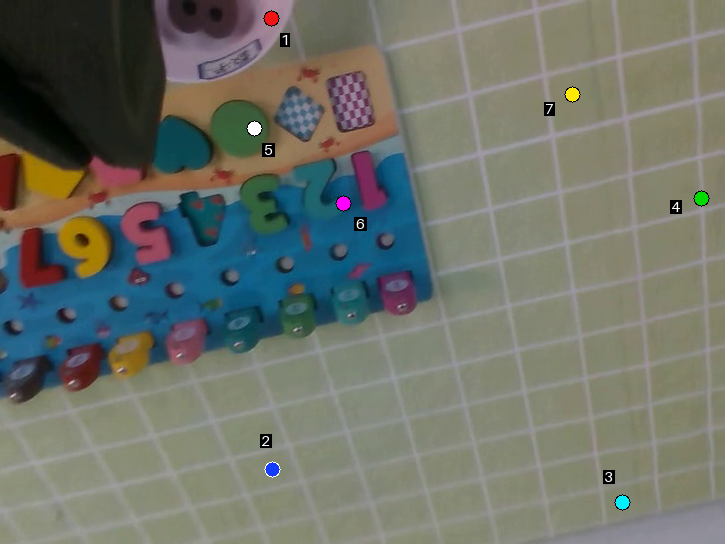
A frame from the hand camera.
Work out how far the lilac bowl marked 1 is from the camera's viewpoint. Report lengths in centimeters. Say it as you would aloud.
thirty-nine centimetres
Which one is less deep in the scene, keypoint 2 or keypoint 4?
keypoint 4
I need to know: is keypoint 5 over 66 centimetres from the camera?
no
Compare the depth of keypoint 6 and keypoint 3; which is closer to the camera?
keypoint 6
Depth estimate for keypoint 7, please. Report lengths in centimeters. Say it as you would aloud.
forty-six centimetres
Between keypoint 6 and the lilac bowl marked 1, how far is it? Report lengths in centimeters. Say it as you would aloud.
thirteen centimetres
